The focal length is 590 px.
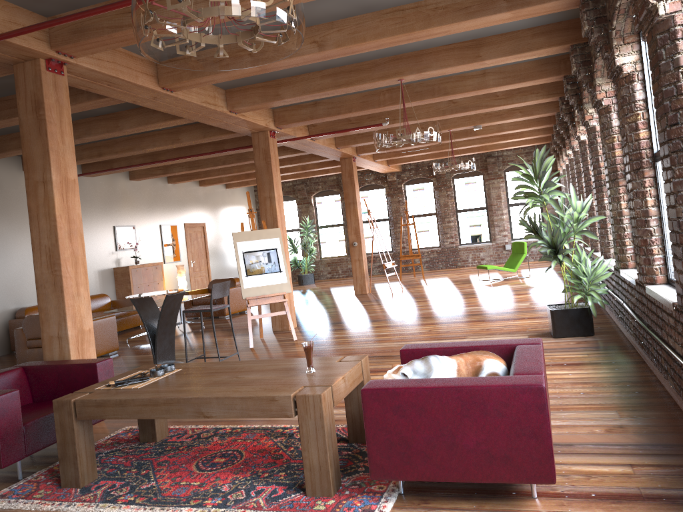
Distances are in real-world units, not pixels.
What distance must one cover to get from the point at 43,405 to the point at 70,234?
140cm

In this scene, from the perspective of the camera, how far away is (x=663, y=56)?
3434mm

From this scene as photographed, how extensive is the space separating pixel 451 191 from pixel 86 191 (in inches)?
394

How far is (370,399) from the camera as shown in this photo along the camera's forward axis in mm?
2863

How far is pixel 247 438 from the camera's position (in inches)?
162

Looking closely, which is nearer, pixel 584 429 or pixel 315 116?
pixel 584 429

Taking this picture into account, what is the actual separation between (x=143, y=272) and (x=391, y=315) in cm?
613

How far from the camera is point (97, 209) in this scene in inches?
483

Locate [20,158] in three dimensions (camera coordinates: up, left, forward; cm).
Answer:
(126, 573, 1053)

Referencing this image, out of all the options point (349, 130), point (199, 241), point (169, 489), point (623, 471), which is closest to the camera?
point (623, 471)

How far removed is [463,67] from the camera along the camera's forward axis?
679 cm

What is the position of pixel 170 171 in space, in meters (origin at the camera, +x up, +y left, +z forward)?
(1.27, 3.76, 13.00)

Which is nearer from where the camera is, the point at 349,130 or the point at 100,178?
the point at 349,130

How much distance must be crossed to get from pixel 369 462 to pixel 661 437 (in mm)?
1785

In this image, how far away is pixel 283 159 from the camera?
13.7 metres

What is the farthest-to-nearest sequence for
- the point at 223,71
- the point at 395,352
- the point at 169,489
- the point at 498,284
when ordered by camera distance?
the point at 498,284 → the point at 395,352 → the point at 223,71 → the point at 169,489

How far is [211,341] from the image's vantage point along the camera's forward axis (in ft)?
29.0

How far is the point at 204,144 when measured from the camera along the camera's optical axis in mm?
11058

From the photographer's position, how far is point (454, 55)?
6.71 m

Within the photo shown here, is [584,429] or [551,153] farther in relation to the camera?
[551,153]

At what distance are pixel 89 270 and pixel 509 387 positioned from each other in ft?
35.7

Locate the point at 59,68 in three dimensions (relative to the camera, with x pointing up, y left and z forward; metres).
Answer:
(1.37, 2.41, 5.05)

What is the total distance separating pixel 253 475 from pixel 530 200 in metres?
4.52
